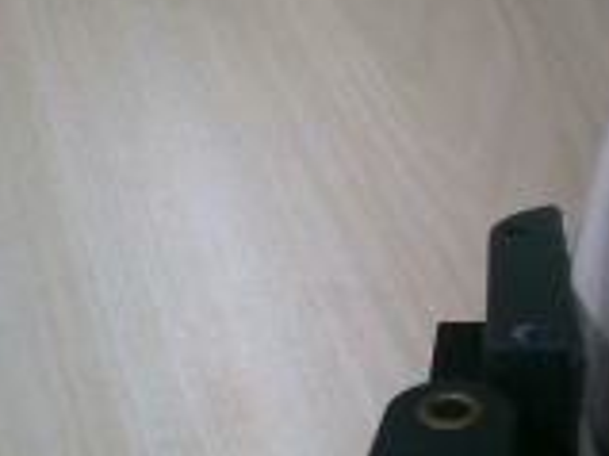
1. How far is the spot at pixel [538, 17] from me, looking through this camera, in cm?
I'd estimate 20.7 cm.
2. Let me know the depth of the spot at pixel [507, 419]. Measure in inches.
Looks like 2.6 in.
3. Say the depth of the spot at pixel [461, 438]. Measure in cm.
6.6 cm or so.
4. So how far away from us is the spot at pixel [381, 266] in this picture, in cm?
About 19.8 cm.
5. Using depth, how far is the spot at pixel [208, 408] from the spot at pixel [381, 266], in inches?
My estimate is 2.0 in.
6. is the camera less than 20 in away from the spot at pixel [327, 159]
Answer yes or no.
yes
